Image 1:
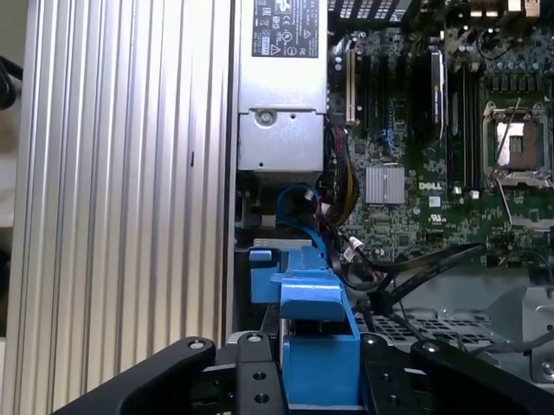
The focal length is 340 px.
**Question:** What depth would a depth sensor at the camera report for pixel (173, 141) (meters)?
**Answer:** 0.422

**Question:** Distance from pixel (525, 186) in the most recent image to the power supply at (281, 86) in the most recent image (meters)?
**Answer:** 0.322

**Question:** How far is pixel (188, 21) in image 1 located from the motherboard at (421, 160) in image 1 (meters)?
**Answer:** 0.338

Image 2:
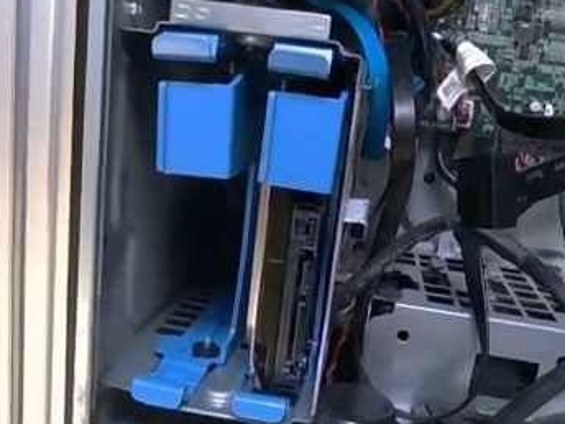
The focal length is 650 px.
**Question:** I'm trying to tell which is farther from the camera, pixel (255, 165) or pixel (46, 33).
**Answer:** pixel (46, 33)

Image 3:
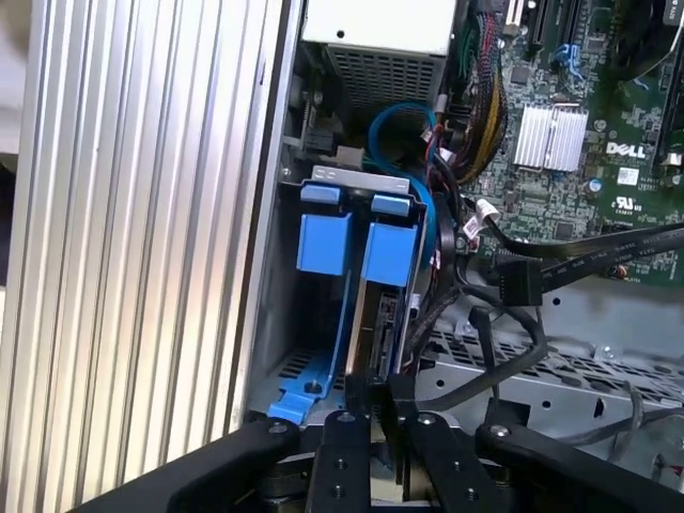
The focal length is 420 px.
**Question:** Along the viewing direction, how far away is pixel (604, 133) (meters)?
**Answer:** 0.298

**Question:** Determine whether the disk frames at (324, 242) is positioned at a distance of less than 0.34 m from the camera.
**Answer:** Yep.

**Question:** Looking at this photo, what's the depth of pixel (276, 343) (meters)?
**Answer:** 0.247

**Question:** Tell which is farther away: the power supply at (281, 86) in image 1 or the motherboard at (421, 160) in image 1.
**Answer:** motherboard

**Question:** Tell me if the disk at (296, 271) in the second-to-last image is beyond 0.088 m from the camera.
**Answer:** Yep.

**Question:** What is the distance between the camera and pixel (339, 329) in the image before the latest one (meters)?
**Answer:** 0.247

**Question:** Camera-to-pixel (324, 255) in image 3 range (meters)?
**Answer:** 0.193

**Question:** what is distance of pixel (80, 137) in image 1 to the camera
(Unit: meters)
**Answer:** 0.424

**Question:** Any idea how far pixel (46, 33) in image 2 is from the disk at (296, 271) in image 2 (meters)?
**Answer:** 0.228

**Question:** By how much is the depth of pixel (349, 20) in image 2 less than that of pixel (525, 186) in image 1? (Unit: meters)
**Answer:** 0.171

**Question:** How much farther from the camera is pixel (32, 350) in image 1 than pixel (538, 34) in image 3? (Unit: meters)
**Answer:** 0.118

